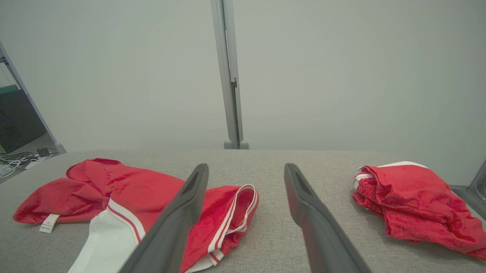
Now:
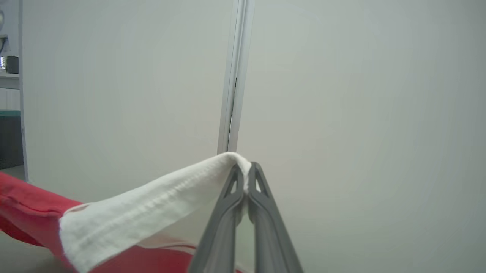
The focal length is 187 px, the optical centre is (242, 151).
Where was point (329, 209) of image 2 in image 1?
[337, 93]
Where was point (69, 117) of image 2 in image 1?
[69, 66]
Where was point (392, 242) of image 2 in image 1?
[396, 111]
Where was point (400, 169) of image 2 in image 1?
[405, 37]
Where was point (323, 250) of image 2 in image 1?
[333, 131]
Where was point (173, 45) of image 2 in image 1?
out of view
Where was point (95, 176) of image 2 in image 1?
[118, 116]
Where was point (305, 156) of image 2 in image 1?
[309, 44]
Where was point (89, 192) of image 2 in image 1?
[119, 131]
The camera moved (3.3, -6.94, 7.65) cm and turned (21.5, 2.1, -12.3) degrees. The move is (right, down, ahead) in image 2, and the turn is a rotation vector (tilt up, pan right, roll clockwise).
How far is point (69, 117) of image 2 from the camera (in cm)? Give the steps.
Match in image 1: (69, 66)
Lens distortion: too large to triangulate
Estimated depth ≈ 78.8 cm
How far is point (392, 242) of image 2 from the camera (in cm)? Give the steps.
Match in image 1: (396, 111)
Lens distortion: too large to triangulate
Estimated depth ≈ 57.9 cm
